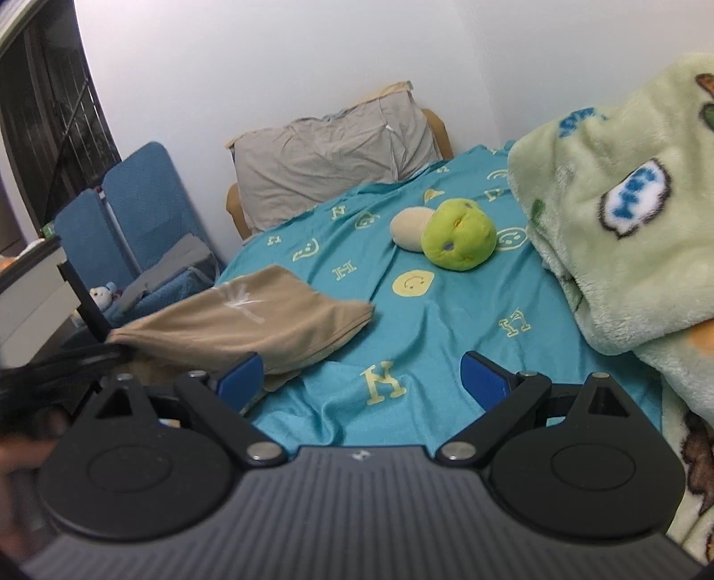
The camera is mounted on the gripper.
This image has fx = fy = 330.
<question>I wonder if the point at column 148, row 55 is further away from the camera than the point at column 436, row 297. Reply YES or NO.</question>
<answer>YES.</answer>
<question>For the point at column 597, row 118 and the point at column 311, row 124, whose distance to the camera is larger?</question>
<answer>The point at column 311, row 124.</answer>
<question>Between the point at column 623, row 115 and the point at column 129, row 279, which is at greater depth?</question>
<answer>The point at column 129, row 279.</answer>
<question>Looking at this photo, what's the depth of the point at column 201, row 146?</question>
<answer>1.15 metres.</answer>
<question>Distance from the point at column 623, row 115 to the point at column 311, row 124?</question>
<answer>1.00 metres.</answer>
<question>Estimate the true distance between the point at column 201, row 146 and the point at column 436, row 297.</question>
<answer>1.16 metres.</answer>
<question>What is the distance between the point at column 148, row 55 and the point at column 597, row 118, measured point to point?</question>
<answer>1.52 metres.</answer>
